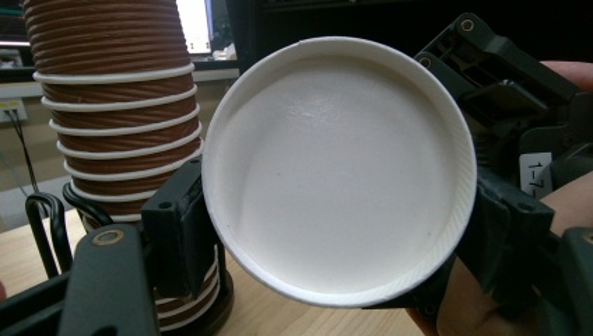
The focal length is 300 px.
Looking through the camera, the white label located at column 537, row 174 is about 5 in away.
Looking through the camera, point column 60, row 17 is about 6 in away.
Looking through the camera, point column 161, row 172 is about 7 in away.
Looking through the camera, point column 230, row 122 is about 3 in away.
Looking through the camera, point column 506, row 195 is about 3 in away.
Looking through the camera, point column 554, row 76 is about 5 in away.
